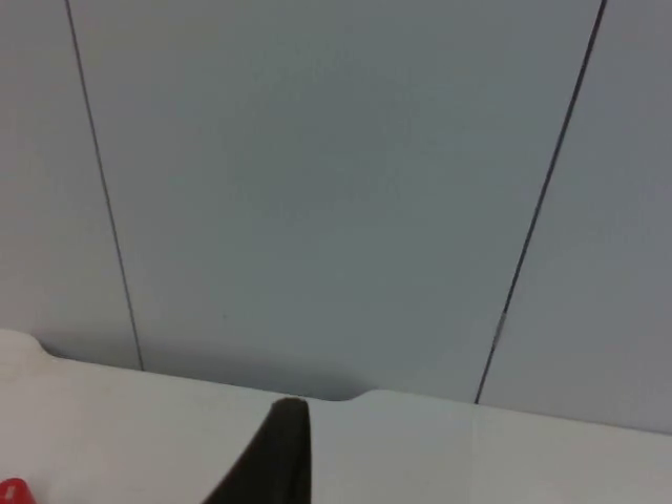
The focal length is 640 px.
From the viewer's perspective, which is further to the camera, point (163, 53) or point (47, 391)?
point (47, 391)

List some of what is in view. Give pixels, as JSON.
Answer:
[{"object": "red cylinder", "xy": [12, 491]}]

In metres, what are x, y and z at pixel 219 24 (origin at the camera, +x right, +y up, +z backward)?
(-0.089, 0.191, -0.500)

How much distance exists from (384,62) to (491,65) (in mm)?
81

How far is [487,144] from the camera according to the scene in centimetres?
53.0

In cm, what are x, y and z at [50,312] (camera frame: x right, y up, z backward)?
(-33.4, -5.0, -76.0)

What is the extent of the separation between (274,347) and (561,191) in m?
0.36

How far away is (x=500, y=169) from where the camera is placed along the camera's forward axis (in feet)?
1.78

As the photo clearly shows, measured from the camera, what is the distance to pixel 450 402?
756 mm

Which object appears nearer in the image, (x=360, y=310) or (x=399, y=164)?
(x=399, y=164)

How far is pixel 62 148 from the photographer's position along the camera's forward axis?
0.60m

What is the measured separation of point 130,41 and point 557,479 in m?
0.59

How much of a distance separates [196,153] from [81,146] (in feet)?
0.36

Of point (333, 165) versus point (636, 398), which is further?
point (636, 398)

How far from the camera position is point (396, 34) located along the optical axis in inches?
19.02

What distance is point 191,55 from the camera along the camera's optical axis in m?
0.52

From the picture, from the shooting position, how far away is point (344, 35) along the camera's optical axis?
1.607ft

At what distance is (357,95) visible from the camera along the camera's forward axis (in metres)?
0.52
